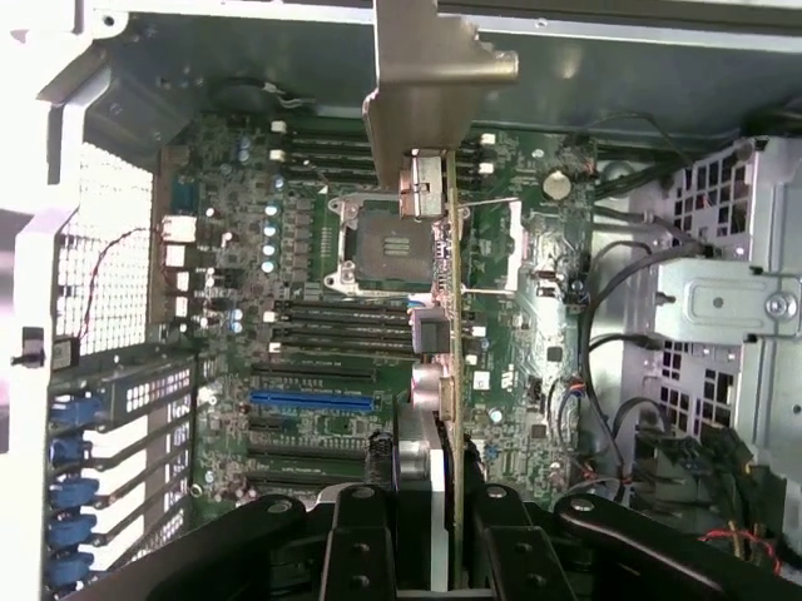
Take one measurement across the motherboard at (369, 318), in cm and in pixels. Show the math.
True span ≈ 29.4 cm
Edges: (167, 315), (575, 323)
Apparent span = √((575 - 167)² + (323 - 315)²) = 408 px
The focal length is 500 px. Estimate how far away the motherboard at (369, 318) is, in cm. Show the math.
Depth = focal length · true span / apparent span = 500 · 29.4 / 408 = 36.0 cm
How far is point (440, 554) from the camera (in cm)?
10.9
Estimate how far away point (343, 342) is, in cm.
36.1
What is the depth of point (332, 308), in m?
0.360
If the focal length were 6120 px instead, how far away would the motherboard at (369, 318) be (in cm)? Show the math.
Depth = focal length · true span / apparent span = 6120 · 29.4 / 408 = 441.0 cm
